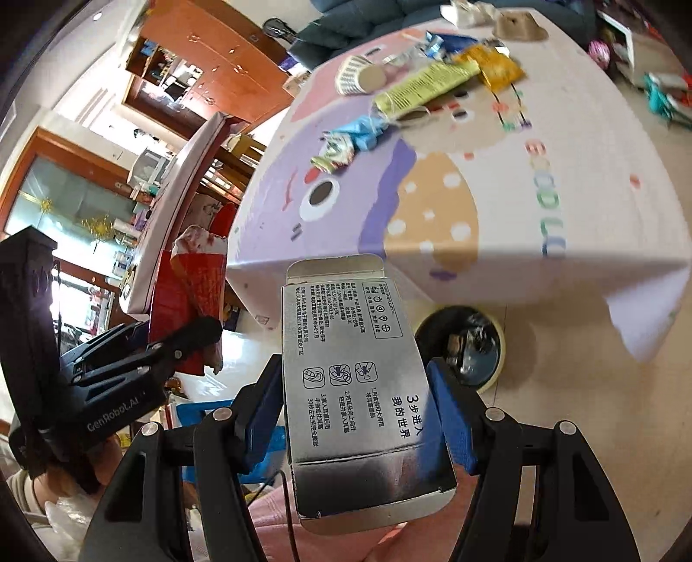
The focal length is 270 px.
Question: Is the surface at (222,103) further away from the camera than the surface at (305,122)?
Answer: Yes.

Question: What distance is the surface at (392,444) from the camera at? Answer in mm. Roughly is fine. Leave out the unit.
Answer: 87

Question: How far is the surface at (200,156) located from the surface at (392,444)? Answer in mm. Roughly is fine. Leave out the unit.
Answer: 1540

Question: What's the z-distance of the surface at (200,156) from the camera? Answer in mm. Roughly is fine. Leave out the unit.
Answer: 1087

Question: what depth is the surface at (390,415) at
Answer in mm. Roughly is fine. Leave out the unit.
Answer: 95

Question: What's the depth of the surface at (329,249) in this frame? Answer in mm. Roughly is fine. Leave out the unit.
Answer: 262

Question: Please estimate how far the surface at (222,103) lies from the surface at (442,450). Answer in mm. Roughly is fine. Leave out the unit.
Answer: 3617

